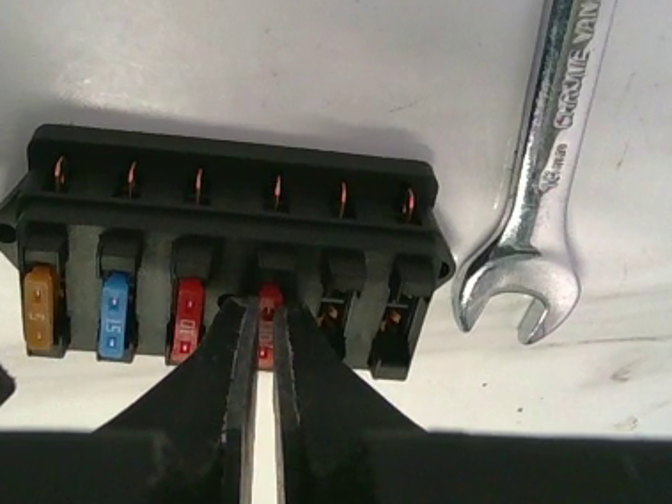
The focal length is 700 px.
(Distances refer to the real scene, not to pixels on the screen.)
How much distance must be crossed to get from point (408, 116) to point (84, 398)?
0.12m

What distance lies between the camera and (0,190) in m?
0.16

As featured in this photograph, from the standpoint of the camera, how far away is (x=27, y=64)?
146 millimetres

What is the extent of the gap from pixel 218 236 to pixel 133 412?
0.07 m

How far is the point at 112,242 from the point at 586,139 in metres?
0.11

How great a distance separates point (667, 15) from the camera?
0.16 m

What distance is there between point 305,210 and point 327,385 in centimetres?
6.9

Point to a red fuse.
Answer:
(268, 306)

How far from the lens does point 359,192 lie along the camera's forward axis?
162 mm

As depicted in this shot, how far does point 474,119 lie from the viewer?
0.547 feet

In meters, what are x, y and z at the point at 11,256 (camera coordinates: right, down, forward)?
(-0.075, 0.001, 0.155)

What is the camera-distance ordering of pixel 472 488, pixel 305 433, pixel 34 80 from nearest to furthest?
pixel 472 488, pixel 305 433, pixel 34 80

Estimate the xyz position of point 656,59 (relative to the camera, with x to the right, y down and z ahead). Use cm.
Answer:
(7.3, -4.4, 16.3)

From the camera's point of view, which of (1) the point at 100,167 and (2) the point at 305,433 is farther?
(1) the point at 100,167

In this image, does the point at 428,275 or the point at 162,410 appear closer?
the point at 162,410

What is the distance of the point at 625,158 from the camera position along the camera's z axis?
178 mm

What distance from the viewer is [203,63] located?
151 millimetres

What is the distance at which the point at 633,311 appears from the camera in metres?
0.21
